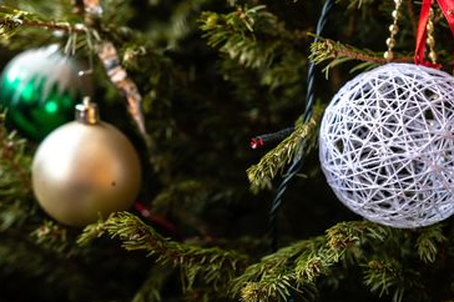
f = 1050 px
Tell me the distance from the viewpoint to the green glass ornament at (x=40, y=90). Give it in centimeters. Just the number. 63.9
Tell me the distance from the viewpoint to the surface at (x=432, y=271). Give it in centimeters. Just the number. 54.3
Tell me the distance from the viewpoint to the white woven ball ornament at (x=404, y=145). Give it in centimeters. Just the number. 47.1
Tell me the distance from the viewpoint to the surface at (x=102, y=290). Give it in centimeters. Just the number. 68.1
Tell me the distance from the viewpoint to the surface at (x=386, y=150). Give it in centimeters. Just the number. 47.0
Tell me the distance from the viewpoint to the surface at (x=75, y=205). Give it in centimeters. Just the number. 57.1
